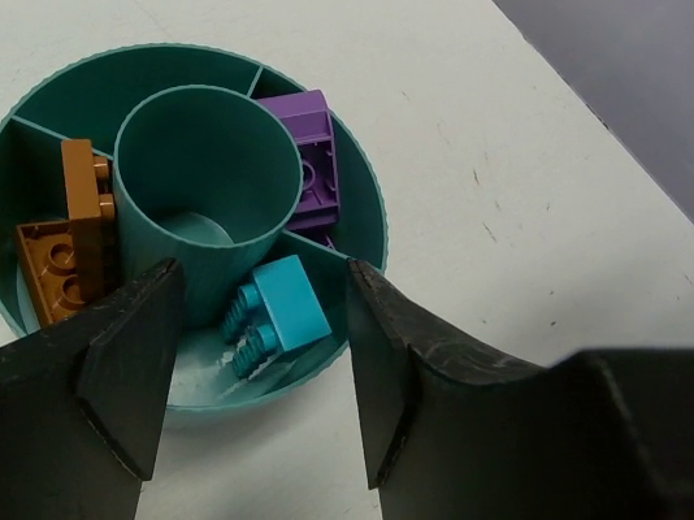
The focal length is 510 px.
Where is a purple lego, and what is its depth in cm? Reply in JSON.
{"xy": [304, 113], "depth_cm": 21.0}
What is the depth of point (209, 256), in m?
0.159
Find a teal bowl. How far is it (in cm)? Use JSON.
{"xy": [85, 103], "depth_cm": 21.3}
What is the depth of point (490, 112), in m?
0.403
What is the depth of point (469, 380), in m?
0.061
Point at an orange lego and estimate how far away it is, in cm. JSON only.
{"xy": [90, 200], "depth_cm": 16.0}
